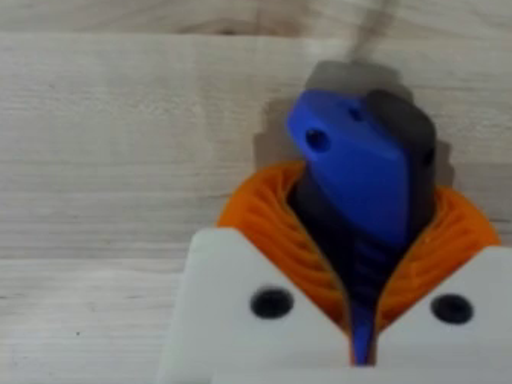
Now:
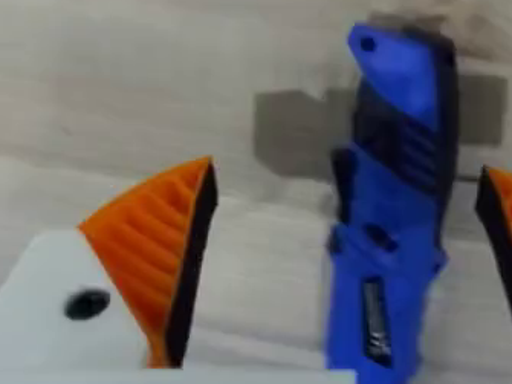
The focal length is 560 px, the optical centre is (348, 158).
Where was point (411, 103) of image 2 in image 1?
moved
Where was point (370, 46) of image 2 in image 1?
moved
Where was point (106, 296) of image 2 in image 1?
on the gripper
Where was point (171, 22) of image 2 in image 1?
out of view
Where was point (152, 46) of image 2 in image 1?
out of view
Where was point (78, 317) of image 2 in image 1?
on the gripper
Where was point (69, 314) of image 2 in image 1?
on the gripper
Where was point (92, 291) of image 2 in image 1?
on the gripper
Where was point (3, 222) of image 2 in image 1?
out of view
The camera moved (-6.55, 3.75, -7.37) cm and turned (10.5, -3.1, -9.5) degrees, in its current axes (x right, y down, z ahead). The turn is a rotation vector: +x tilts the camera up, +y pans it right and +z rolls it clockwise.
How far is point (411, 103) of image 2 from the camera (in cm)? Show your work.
Same point in image 1: it moved, so can't triangulate
Depth ≈ 22.6 cm
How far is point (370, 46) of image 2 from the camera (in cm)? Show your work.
Same point in image 1: it moved, so can't triangulate
Depth ≈ 23.2 cm
